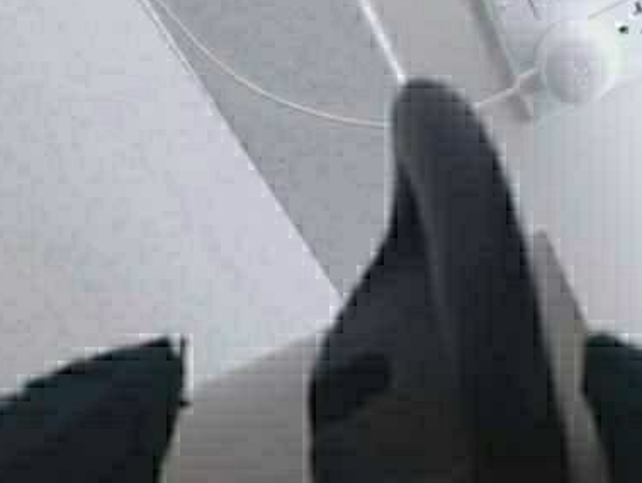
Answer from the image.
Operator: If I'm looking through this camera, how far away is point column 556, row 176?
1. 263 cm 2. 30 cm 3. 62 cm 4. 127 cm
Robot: 3
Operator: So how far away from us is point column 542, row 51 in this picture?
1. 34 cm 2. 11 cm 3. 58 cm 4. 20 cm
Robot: 3
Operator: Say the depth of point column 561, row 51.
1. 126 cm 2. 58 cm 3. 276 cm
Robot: 2
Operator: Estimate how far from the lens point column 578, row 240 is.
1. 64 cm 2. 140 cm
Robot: 1
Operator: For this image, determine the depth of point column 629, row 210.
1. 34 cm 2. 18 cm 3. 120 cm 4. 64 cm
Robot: 4
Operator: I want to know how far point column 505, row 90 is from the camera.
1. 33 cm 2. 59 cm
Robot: 2
